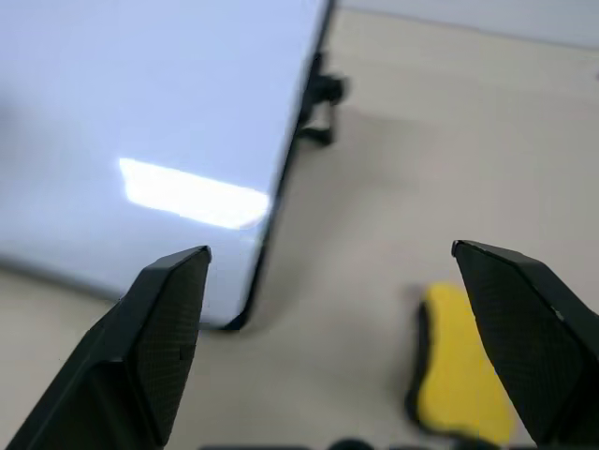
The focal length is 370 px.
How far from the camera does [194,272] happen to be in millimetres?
90

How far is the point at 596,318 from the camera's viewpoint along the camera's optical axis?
0.207ft

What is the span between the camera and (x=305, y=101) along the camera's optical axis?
0.565ft

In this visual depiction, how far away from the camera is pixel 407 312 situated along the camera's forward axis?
19.1 cm

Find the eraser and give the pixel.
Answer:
[459,376]

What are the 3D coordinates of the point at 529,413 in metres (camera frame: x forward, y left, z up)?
(0.071, -0.046, -0.037)

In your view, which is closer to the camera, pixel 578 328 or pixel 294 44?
pixel 578 328

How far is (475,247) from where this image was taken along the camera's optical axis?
94 millimetres

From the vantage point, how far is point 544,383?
6.7 cm

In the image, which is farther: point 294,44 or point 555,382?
point 294,44

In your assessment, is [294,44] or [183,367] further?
[294,44]

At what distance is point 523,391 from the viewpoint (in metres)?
0.073

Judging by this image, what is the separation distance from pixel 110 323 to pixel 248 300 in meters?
0.096

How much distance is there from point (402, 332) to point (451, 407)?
0.138ft

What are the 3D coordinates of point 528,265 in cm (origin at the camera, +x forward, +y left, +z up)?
(7.6, -4.9, -0.9)

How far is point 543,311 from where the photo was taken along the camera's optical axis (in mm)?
67

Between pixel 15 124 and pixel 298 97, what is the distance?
136 millimetres
